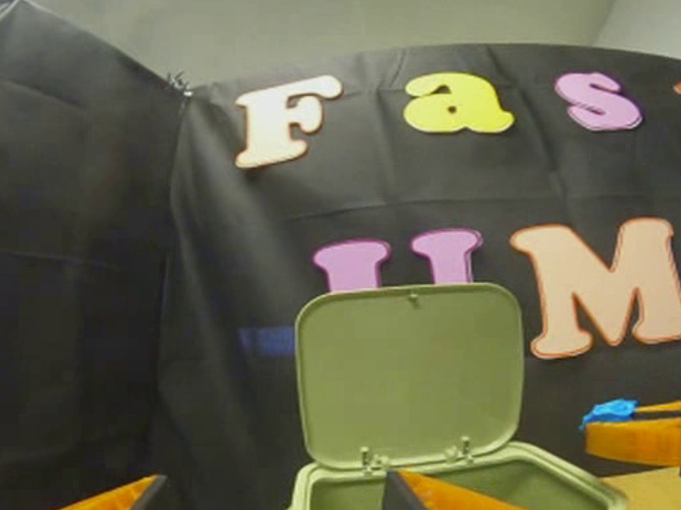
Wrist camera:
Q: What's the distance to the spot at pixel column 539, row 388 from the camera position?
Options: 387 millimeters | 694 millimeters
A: 694 millimeters
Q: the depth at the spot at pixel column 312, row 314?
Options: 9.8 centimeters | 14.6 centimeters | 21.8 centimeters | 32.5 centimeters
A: 32.5 centimeters
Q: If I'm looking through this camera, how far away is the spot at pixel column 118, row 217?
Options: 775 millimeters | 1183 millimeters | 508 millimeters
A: 775 millimeters
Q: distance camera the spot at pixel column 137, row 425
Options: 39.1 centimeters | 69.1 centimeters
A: 69.1 centimeters
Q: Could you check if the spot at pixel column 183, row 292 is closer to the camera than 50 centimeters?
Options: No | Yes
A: No
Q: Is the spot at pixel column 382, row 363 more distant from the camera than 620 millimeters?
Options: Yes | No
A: No
